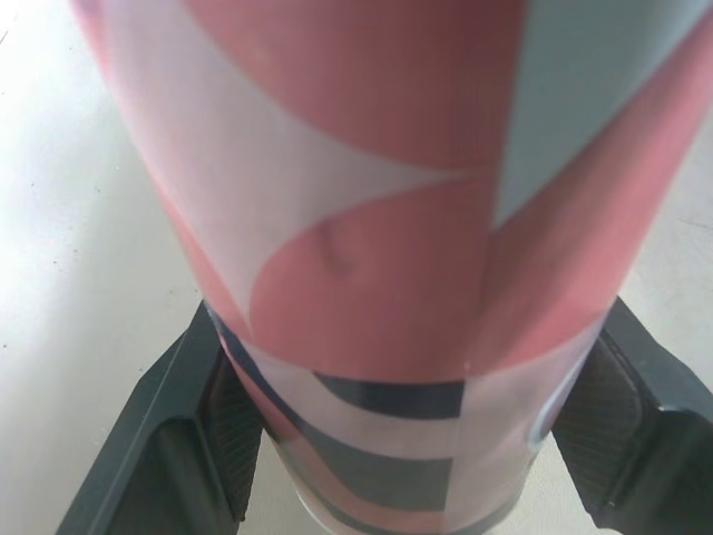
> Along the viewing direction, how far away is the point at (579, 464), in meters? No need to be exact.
Around 0.07 m.
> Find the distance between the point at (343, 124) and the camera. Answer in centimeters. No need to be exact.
Around 4 cm.
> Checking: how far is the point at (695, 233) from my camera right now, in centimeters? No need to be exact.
Around 13 cm.
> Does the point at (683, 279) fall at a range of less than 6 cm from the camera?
No.
